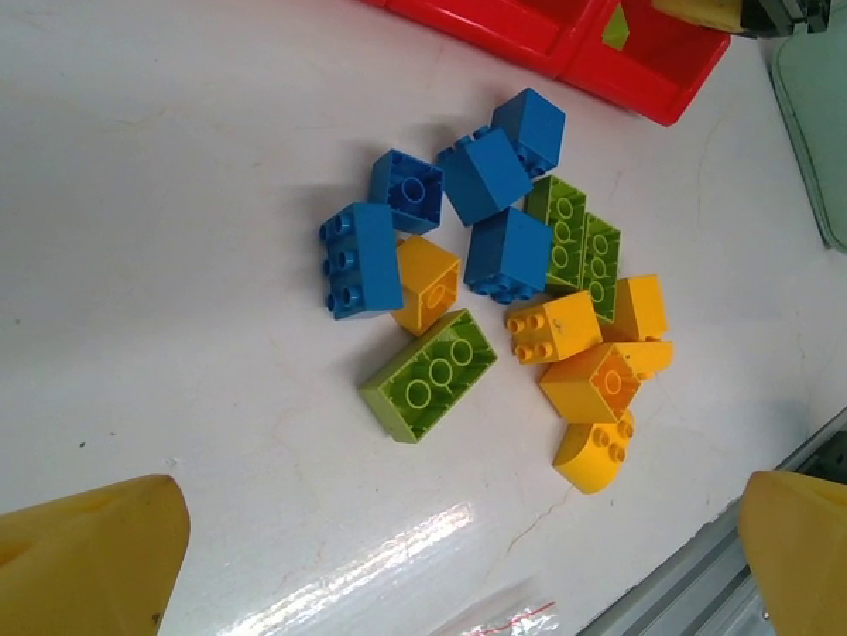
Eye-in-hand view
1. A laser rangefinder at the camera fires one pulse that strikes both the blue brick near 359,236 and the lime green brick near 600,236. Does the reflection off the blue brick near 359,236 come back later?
No.
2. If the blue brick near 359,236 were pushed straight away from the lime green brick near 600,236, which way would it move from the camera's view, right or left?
Left.
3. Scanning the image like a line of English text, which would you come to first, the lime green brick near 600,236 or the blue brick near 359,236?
The blue brick.
